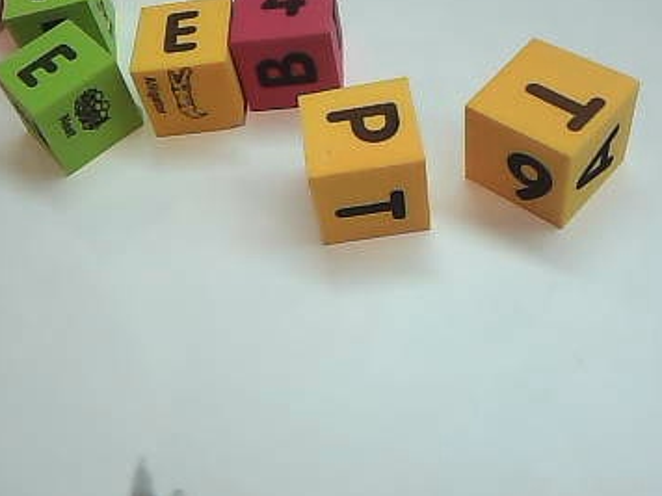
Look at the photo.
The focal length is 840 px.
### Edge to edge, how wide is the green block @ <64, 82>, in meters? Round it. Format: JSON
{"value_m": 0.06}

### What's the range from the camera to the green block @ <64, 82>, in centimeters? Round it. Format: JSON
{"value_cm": 43}

